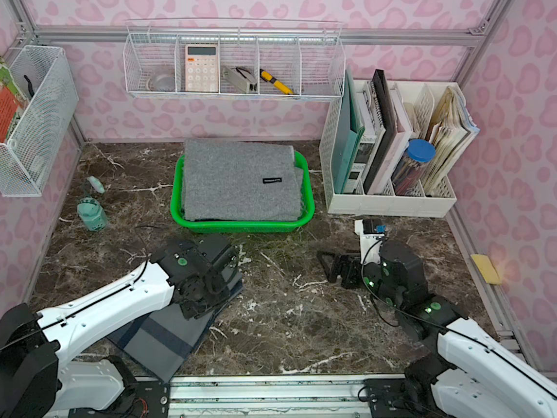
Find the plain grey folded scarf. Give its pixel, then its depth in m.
(222, 179), 0.975 m
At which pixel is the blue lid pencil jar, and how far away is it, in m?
(406, 179), 0.979 m
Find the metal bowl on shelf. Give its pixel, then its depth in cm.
(164, 83), 99.1 cm
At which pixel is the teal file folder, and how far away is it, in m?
(348, 133), 0.821 m
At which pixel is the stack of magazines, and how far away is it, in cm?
(453, 131), 88.8 cm
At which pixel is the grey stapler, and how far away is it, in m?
(246, 81), 0.911 m
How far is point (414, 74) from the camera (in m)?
1.088
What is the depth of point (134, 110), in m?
1.179
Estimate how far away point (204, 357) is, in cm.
80.7
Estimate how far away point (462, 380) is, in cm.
61.6
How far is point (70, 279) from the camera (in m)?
0.926
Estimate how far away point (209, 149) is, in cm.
99.6
